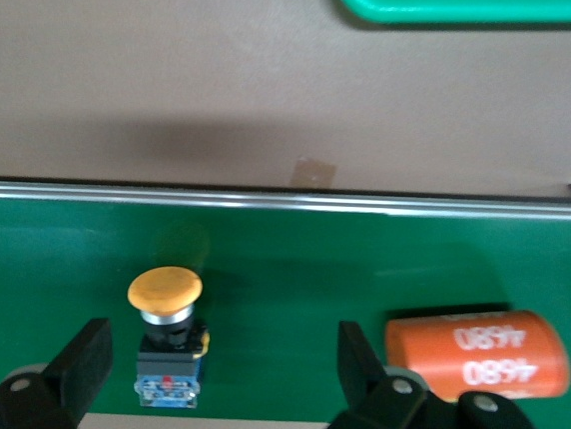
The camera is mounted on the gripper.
Would moving the green tray at 33,259 left or right bring it to the horizontal centre of the image?
Right
If the robot picked up the yellow cap at 166,289, which horizontal direction would it need to carry it to reach the green tray at 33,259?
Left
Assess: does a 0.03 m forward motion of the gripper take the fingertips past the green tray at 33,259? Reply YES or NO.
NO
